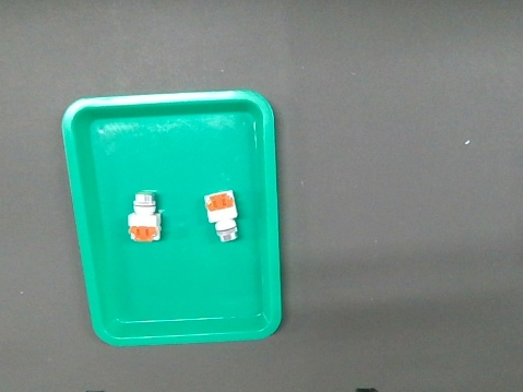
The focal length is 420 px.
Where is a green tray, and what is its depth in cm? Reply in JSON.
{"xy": [187, 286], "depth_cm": 60.4}
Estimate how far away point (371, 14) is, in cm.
52.3
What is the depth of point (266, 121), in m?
0.524
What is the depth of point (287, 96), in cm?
54.5
